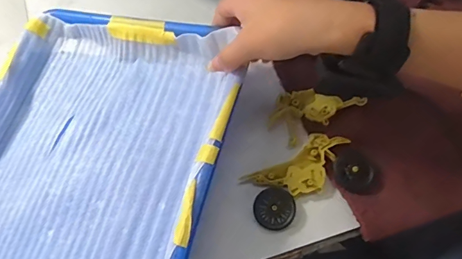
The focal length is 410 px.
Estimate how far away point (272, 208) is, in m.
0.374
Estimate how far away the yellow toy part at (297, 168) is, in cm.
39.1
